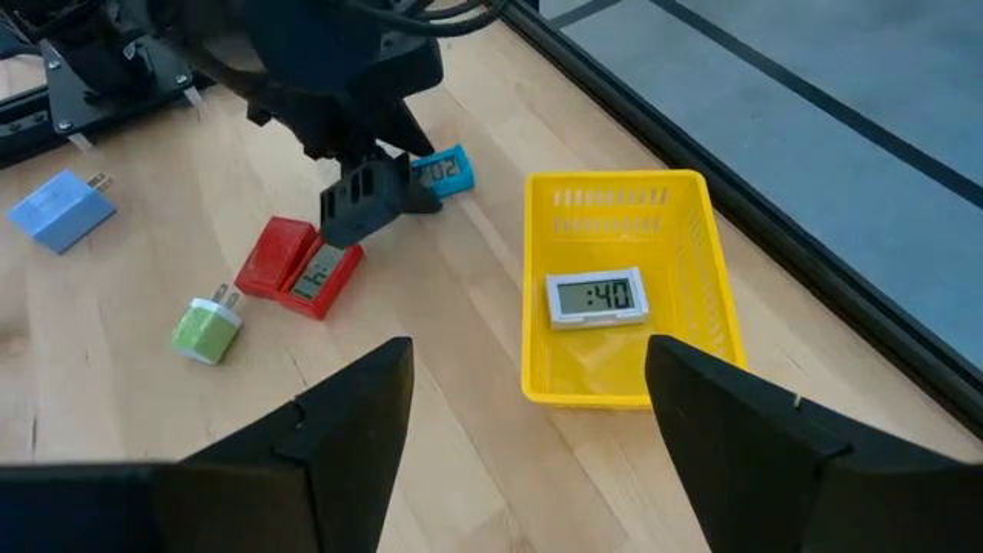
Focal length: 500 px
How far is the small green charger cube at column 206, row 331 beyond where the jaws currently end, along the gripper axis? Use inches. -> 7.5 in
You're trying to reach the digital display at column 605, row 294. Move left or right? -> right
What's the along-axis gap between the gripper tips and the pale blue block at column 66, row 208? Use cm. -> 28.5 cm
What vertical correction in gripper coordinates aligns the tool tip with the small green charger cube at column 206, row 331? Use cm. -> down 9.2 cm
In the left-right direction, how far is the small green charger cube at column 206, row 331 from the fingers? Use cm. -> left 19.5 cm
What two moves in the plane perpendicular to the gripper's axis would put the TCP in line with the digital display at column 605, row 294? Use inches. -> right 2.5 in and down 2.7 in
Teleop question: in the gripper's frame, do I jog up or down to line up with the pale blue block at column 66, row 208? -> down
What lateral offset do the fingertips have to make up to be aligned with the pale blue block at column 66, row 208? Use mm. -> left 344 mm
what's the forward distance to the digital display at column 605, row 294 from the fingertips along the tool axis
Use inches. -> 7.8 in
